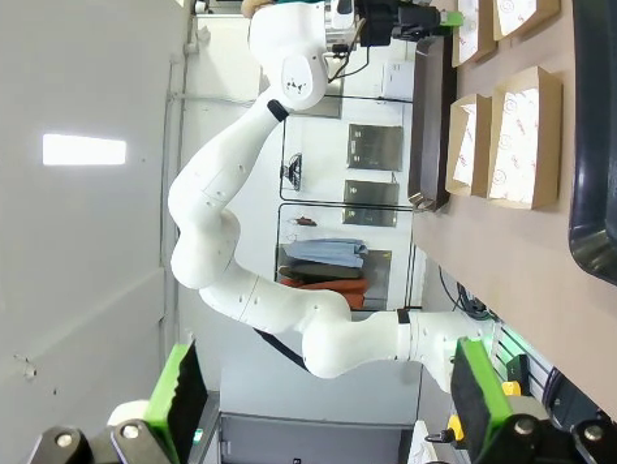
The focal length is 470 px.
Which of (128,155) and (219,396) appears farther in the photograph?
(219,396)

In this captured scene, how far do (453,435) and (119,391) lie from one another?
10.208 ft

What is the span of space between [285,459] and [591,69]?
15.237 feet

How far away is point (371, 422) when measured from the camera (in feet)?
13.930

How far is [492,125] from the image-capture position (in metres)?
0.548

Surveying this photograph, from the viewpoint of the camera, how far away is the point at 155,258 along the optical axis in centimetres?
409.8

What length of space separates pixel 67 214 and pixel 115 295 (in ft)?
2.913

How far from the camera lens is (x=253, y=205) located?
172.06 inches

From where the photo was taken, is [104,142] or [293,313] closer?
[293,313]

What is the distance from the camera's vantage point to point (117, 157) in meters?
3.233

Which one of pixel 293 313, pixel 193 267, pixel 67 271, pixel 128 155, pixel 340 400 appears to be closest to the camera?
pixel 193 267

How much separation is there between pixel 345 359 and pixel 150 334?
3.448 metres

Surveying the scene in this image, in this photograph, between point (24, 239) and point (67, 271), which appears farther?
point (67, 271)

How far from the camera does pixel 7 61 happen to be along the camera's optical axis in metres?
1.867

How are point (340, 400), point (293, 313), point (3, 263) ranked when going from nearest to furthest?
1. point (293, 313)
2. point (3, 263)
3. point (340, 400)

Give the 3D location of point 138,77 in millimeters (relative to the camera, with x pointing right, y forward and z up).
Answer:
(-1356, 3454, 1216)

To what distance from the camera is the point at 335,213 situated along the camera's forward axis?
4.280 metres

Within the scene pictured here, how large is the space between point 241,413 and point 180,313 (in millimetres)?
1134

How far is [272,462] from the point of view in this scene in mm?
4296

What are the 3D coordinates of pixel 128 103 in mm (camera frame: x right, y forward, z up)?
(-1377, 3329, 967)

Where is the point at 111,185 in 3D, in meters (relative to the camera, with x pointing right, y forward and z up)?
(-1.415, 3.177, 0.324)

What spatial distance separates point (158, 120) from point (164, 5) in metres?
1.055

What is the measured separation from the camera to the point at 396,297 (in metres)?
4.284
